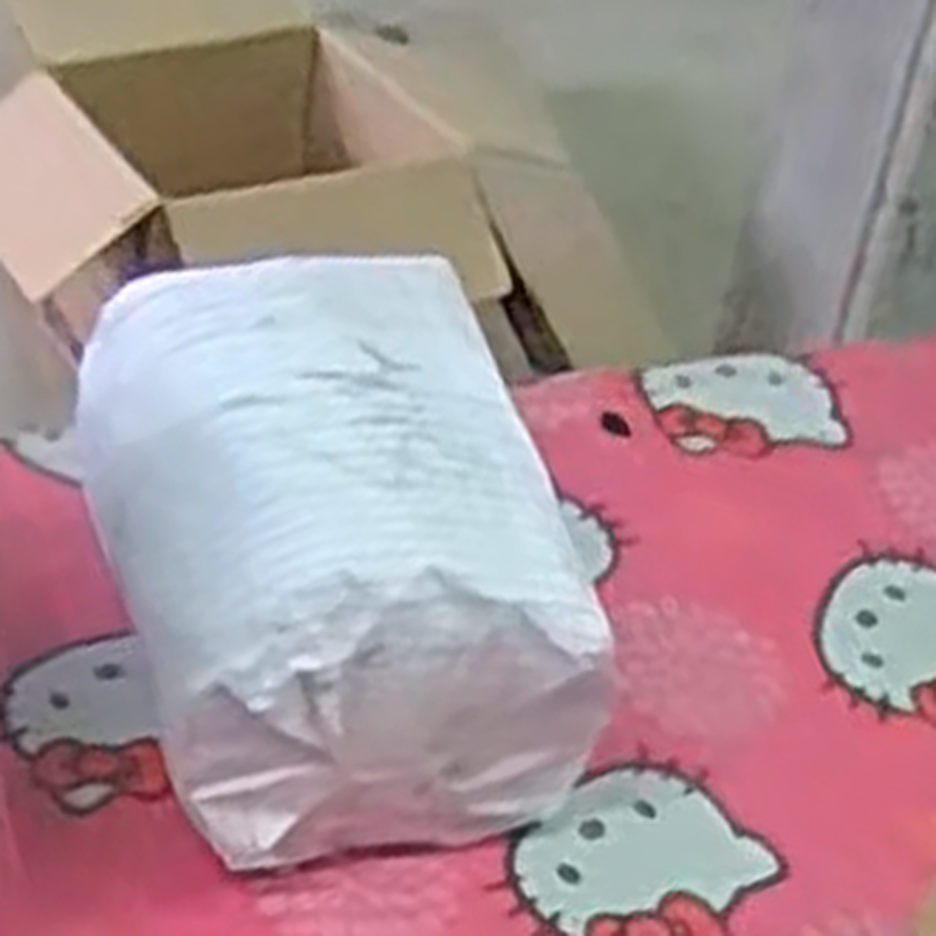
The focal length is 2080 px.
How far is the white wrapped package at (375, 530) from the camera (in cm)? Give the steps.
Edge pixels: (257, 262), (434, 848)
Actual span ≈ 19.1 cm
Span in pixels = √((434 - 257)² + (848 - 262)²) = 612 px
Depth = focal length × actual span / span in pixels = 2080 × 19.1 / 612 = 64.9 cm
